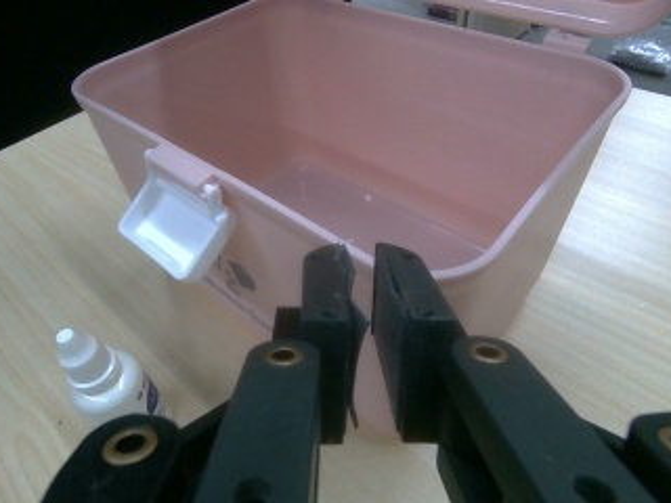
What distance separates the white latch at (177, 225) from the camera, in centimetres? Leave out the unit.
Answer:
17.7
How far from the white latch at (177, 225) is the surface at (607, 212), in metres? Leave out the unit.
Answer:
0.278
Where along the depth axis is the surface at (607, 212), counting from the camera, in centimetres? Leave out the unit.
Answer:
31.1
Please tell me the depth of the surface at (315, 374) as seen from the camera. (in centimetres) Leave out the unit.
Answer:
6.4
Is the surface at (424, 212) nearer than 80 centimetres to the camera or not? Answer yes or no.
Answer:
Yes
